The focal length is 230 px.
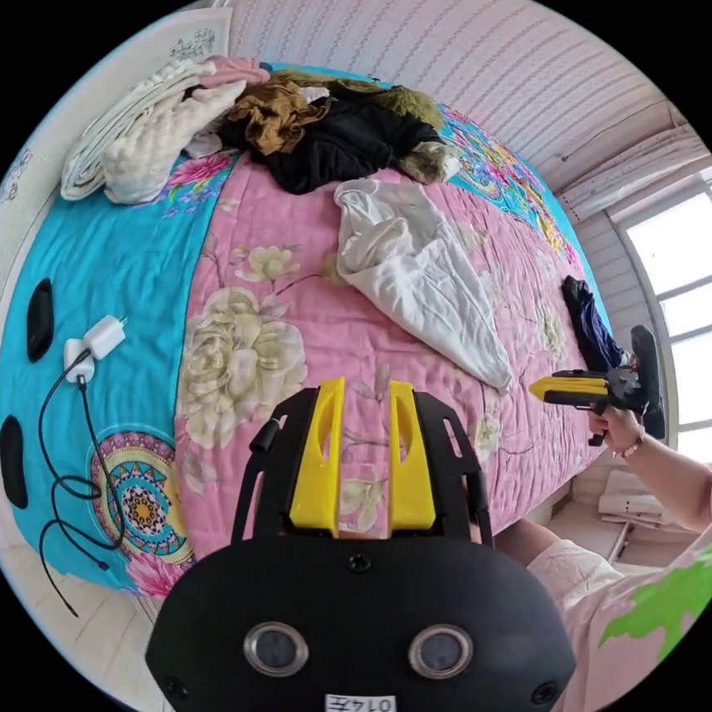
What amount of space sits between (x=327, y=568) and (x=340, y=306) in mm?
238

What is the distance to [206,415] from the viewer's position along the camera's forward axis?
17.9cm

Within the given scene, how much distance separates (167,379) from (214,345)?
0.058m

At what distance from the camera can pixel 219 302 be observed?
215 millimetres

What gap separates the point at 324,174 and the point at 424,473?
1.201 ft

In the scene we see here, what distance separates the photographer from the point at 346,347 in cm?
24.5

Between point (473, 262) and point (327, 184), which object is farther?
point (473, 262)

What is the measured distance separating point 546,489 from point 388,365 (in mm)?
431

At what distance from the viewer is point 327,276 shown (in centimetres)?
25.8

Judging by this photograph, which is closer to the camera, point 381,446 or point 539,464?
point 381,446

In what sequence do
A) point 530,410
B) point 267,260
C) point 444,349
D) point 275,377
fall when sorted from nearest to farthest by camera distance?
point 275,377
point 267,260
point 444,349
point 530,410

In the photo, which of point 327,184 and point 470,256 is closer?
point 327,184

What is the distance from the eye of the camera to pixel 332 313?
0.817 feet

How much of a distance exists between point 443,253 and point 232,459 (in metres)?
0.358

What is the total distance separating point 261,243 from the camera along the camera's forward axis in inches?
9.54

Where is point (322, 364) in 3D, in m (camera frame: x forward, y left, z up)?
(0.231, 0.034, -0.008)

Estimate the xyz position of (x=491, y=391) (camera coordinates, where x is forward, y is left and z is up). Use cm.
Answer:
(29.5, -19.4, -4.8)

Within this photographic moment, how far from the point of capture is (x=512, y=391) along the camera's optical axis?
31.9 centimetres

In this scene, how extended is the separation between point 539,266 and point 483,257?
0.845 feet

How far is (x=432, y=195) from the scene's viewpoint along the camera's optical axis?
38.2cm

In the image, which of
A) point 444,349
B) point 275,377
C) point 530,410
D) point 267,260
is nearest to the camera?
point 275,377

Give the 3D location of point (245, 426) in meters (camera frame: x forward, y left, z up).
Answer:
(0.188, 0.099, -0.060)

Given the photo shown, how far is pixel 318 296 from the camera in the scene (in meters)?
0.249
